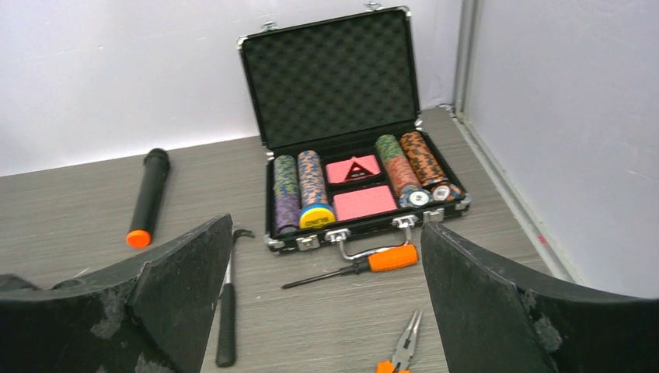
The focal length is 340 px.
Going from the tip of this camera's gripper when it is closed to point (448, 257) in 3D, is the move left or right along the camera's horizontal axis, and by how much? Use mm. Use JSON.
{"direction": "right", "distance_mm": 43}

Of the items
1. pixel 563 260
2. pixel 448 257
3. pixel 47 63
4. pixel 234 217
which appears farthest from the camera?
pixel 47 63

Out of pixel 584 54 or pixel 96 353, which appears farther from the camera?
pixel 584 54

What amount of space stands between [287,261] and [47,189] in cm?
61.0

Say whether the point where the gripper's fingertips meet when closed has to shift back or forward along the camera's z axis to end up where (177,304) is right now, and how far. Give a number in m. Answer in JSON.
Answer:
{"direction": "back", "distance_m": 0.050}

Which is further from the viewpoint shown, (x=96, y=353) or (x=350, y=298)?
(x=350, y=298)

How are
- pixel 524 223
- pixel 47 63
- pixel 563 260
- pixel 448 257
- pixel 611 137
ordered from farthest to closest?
pixel 47 63 → pixel 524 223 → pixel 563 260 → pixel 611 137 → pixel 448 257

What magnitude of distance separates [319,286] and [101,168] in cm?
61.4

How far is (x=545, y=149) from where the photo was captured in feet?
1.535

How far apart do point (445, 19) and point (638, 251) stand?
509 mm

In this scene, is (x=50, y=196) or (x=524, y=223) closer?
(x=524, y=223)

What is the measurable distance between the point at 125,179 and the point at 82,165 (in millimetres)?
166

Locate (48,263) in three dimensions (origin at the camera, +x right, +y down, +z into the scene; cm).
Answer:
(-46.8, 12.6, 55.0)

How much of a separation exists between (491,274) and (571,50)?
43.7 cm

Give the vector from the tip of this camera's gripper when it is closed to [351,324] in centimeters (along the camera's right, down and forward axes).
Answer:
(2.7, 14.7, 25.3)

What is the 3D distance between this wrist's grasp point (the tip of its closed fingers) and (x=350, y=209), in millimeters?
362

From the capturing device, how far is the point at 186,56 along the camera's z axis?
0.660m

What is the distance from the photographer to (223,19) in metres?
0.623

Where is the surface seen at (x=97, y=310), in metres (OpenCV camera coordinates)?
(-0.046, 0.024, 0.065)

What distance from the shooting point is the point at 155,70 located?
0.673 meters

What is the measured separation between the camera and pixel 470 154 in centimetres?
60.9

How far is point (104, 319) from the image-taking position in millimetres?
67

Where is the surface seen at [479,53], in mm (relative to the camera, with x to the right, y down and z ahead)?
(279, -254, 631)

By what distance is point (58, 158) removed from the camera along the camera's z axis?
793 millimetres

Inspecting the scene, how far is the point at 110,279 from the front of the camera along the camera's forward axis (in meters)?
0.079

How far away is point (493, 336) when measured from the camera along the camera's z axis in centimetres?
8.3

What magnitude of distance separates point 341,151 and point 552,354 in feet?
1.894
